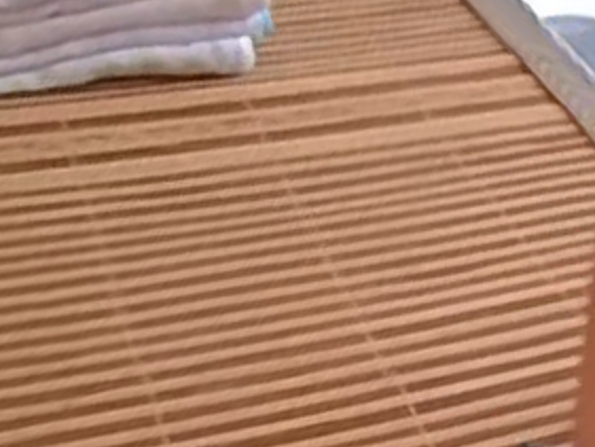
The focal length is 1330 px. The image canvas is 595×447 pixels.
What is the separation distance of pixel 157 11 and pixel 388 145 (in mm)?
117

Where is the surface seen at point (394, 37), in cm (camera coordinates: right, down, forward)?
(4.7, -9.0, 64.5)

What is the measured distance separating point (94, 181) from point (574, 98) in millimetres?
224

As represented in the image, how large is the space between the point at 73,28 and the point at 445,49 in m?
0.17

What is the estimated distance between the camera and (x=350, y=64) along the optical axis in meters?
0.62

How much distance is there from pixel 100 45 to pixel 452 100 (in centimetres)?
15.6

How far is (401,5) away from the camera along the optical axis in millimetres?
670

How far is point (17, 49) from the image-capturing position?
58.2 centimetres

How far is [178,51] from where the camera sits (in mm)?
601

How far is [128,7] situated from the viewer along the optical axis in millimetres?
582

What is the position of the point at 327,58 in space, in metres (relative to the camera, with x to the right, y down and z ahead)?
(0.014, -0.077, 0.626)

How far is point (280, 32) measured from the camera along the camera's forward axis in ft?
2.11

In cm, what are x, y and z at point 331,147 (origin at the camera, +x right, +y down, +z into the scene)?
(1.4, -3.2, 56.1)

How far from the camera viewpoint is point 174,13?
0.59 meters

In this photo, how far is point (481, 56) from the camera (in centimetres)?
62.4

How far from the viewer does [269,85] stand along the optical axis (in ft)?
1.96
